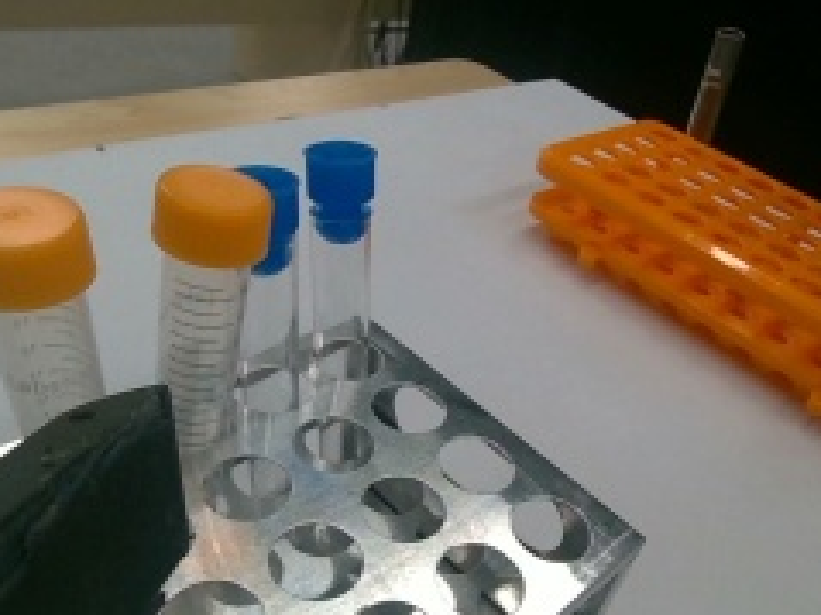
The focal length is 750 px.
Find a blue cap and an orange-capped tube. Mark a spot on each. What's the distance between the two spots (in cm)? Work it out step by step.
Blue cap: pixel (338, 159), depth ≈ 16.4 cm
Orange-capped tube: pixel (15, 238), depth ≈ 11.1 cm
Gap across the image ≈ 4.9 cm
Depth gap = 16.4 − 11.1 = 5.3 cm
Distance = √(gap across the image² + depth gap²) = √(4.9² + 5.3²) = 7.2 cm
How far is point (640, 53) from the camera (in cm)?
124.8
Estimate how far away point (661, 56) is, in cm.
122.9
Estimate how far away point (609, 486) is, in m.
0.29
